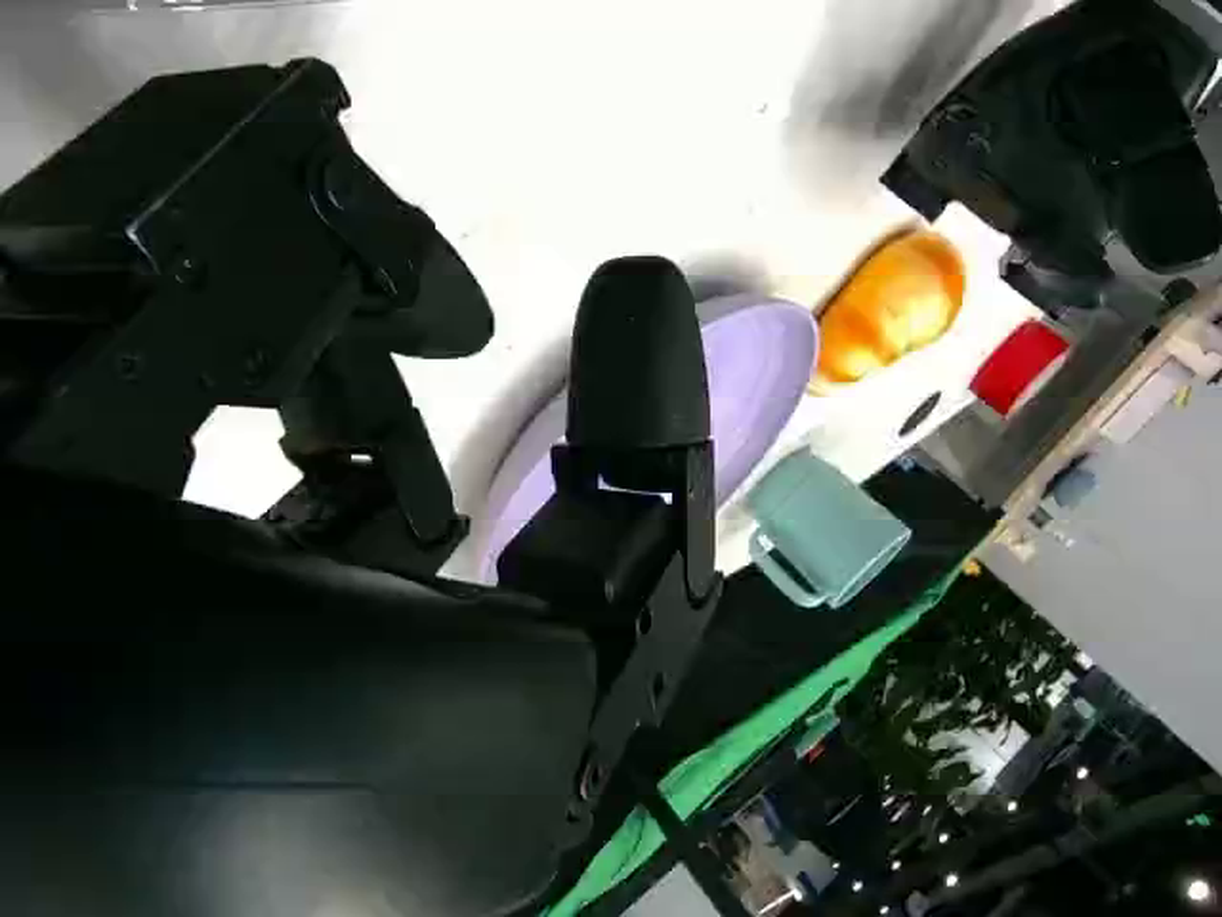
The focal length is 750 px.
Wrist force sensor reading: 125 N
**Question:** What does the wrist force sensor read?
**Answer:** The wrist force sensor reads 125 N.

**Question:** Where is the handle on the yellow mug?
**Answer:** The mug is not yellow but teal, and its handle is on the side facing the bottom of the photo.

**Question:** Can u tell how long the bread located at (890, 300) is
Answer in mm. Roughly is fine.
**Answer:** about 97 millimeters

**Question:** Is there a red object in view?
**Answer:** Yes, there is.

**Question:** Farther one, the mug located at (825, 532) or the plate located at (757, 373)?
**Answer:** the mug

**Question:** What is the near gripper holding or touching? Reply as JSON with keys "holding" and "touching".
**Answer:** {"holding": null, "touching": null}

